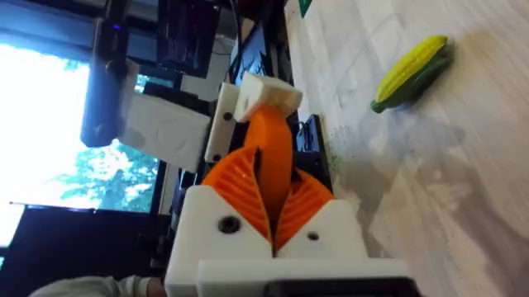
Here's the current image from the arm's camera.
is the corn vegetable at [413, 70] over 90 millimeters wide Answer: no
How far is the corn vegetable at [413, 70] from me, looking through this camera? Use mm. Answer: 282
